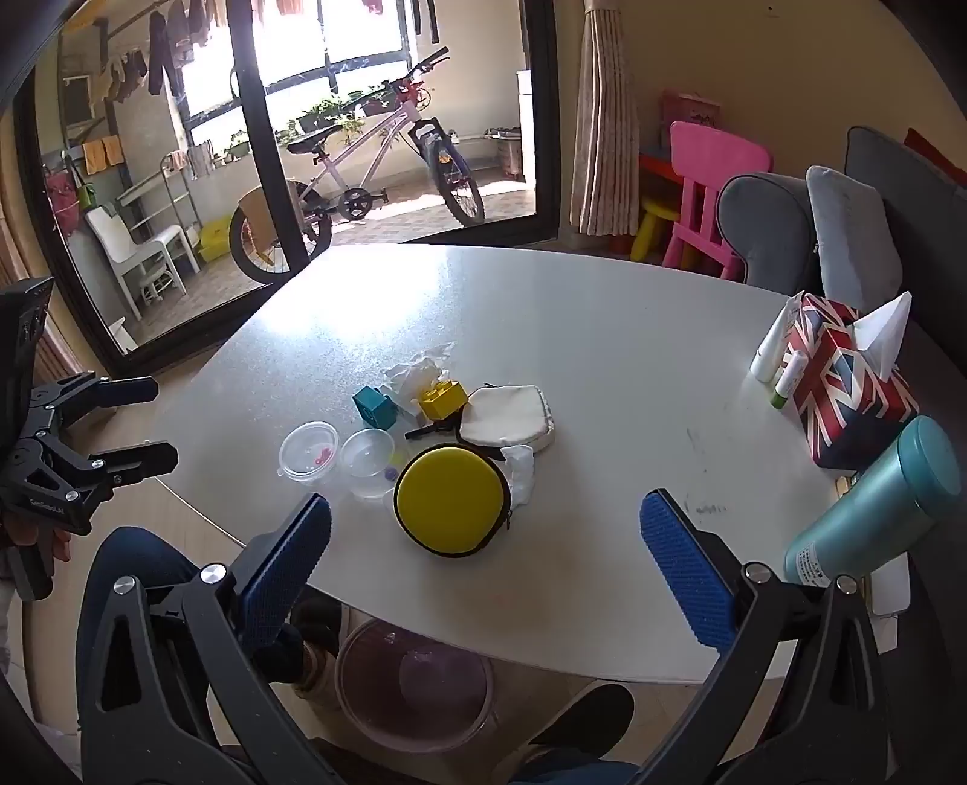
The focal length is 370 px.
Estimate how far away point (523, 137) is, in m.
2.05
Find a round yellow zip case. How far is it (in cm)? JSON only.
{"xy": [451, 500], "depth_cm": 24.0}
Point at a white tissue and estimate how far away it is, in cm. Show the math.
Pixel: (518, 470)
Edge pixels: (516, 445), (525, 503)
Size in the image = √((525 − 516)² + (503 − 445)²) = 59 px
Actual size ≈ 4.3 cm
Distance from the camera = focal length × actual size / size in the image = 370 × 4.3 / 59 = 27.0 cm
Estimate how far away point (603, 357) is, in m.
0.38
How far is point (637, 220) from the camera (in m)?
1.28
